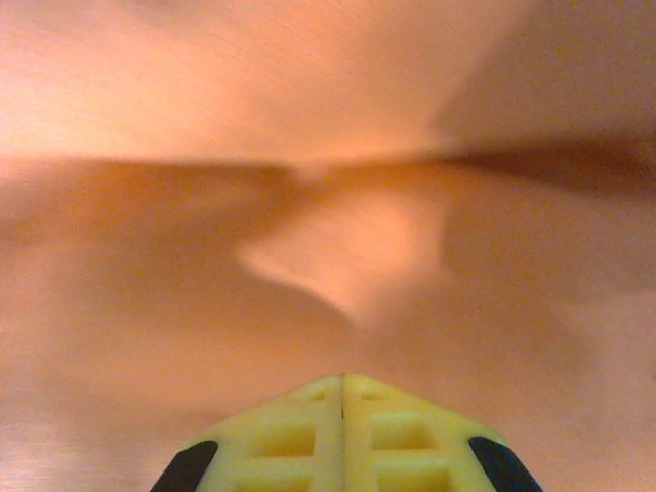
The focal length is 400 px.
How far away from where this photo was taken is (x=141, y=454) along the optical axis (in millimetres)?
117

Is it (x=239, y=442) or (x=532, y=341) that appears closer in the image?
(x=239, y=442)

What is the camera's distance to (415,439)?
7.1cm

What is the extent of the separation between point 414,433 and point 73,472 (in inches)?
4.12

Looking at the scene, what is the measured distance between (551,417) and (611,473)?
29mm

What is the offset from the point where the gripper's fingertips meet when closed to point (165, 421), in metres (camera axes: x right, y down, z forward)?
(-0.051, 0.017, 0.025)

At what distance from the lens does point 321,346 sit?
12.4 cm

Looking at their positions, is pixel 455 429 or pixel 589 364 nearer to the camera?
pixel 455 429

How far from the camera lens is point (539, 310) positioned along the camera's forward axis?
132 millimetres

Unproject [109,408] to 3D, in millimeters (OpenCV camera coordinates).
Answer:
(-66, 48, 117)

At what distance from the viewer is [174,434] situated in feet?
0.39

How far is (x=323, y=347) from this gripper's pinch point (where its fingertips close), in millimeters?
32

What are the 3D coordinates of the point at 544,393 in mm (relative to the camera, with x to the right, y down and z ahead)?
(69, 48, 130)

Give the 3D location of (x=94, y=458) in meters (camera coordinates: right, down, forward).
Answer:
(-0.069, 0.062, 0.115)

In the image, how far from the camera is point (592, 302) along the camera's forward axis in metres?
0.13

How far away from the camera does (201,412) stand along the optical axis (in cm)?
11.9

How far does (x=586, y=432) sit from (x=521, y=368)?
3.2 centimetres

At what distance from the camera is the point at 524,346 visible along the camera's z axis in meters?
0.13

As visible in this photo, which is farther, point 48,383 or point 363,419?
point 48,383

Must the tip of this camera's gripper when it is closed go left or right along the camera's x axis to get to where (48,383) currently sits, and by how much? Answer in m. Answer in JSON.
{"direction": "left", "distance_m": 0.084}

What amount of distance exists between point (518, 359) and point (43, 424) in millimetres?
145

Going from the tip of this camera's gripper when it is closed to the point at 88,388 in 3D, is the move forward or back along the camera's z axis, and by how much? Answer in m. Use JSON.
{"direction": "forward", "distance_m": 0.024}

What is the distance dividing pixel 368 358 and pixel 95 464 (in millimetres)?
85

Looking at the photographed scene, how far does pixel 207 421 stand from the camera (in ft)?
0.39

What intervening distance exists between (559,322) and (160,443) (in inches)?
5.15
